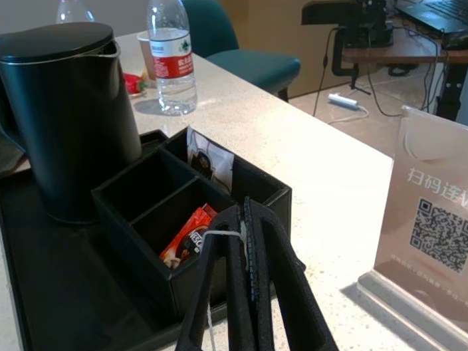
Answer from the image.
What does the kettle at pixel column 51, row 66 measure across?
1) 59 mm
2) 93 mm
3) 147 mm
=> 3)
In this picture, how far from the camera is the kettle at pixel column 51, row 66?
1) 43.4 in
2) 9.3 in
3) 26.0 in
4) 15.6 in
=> 4)
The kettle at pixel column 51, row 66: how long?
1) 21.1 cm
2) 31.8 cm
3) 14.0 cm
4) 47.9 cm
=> 1)
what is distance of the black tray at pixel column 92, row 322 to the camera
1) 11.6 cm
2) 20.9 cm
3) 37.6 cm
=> 3)
